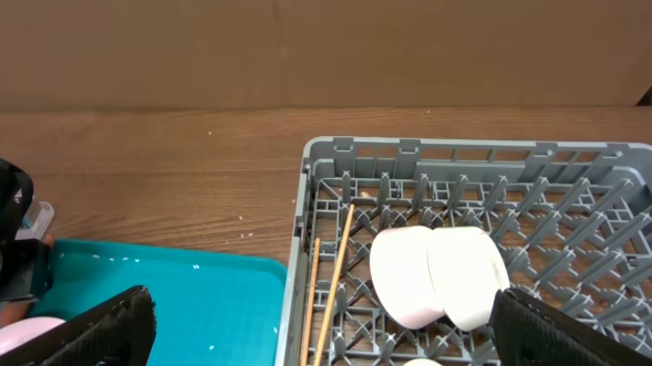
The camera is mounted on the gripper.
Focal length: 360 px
**Question:** Depth to pixel (631, 128), please. Report lengths in inches.
**Answer:** Somewhere near 25.3in.

**Question:** What's the z-distance of pixel (213, 356) from the camera? Report lengths in inches.
**Answer:** The camera is 17.6in from pixel (213, 356).

**Question:** distance camera pixel (107, 50)
Report lengths in inches.
**Answer:** The camera is 24.8in from pixel (107, 50).

**Question:** how much further back is pixel (206, 171) compared to pixel (585, 241)
Report lengths in inches.
**Answer:** Depth difference is 4.9in.

**Question:** If you measured from the camera, would pixel (508, 114) or pixel (594, 243) be closer?
**Answer:** It's pixel (594, 243).

**Question:** In the actual world, pixel (585, 241) is how far from pixel (107, 50)? Report lengths in inches.
**Answer:** ~32.7in

